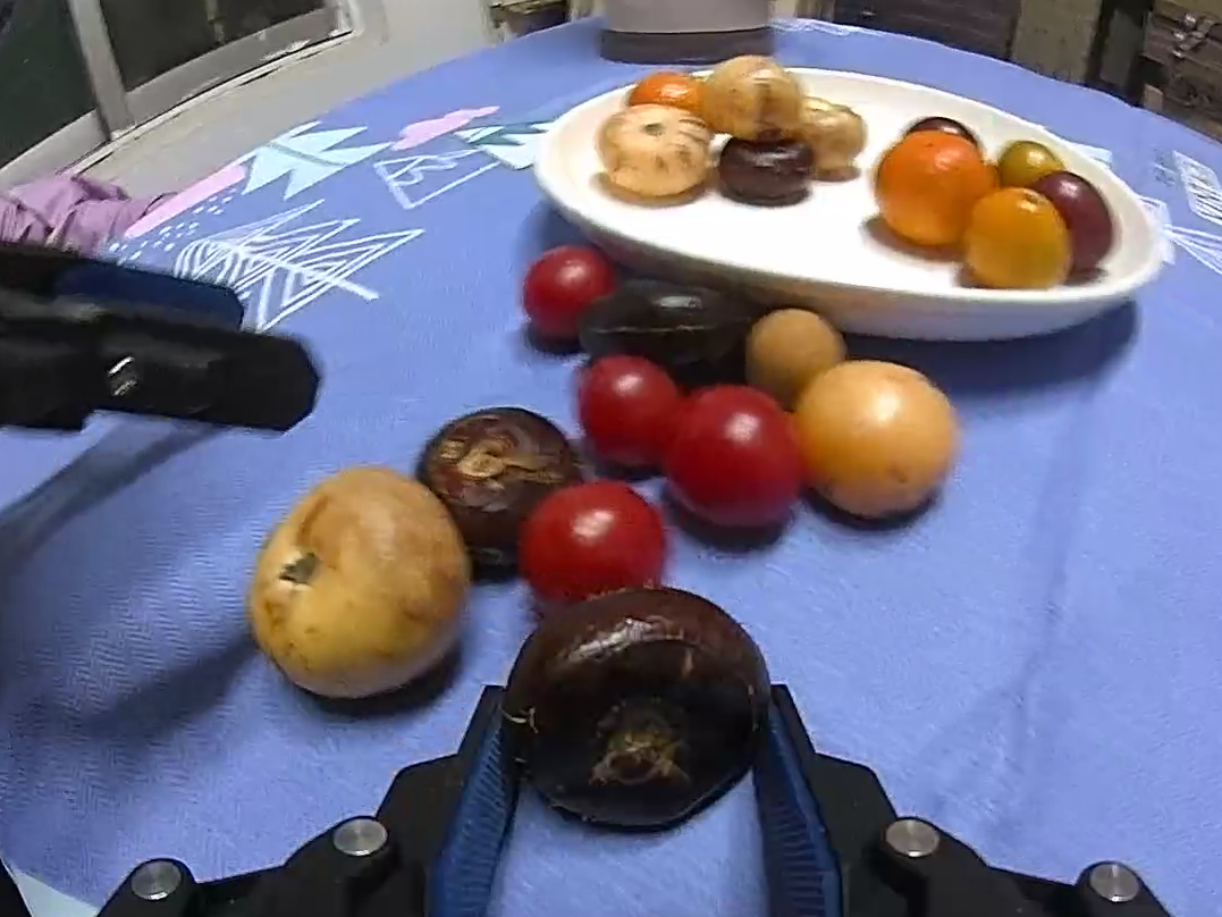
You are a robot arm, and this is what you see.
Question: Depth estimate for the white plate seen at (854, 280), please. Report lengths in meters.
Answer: The white plate seen at (854, 280) sits 0.16 m from the camera.

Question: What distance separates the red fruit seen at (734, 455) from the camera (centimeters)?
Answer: The red fruit seen at (734, 455) appears at a camera distance of 14 cm.

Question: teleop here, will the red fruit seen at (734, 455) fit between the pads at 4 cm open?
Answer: yes

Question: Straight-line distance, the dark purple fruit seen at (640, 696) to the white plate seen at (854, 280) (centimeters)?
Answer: Measured in 3D, the distance from the dark purple fruit seen at (640, 696) to the white plate seen at (854, 280) is 12 cm.

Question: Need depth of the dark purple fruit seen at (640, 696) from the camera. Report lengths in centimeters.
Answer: In camera coordinates, the dark purple fruit seen at (640, 696) has a depth of 10 cm.

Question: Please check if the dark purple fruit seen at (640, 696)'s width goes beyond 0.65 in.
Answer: yes

